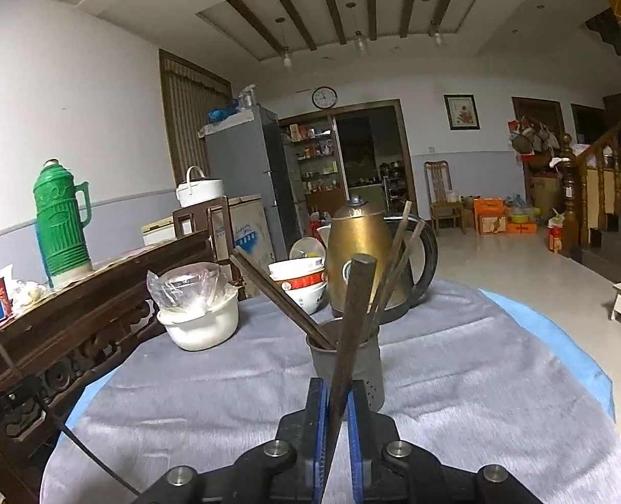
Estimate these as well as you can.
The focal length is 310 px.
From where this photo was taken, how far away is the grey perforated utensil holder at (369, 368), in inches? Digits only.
12.2
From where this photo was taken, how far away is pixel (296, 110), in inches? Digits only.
180.2
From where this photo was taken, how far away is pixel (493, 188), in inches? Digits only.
165.1
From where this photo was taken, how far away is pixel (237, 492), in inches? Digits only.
2.2
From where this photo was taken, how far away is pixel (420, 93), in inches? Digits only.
162.5
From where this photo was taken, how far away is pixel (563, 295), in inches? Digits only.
64.8
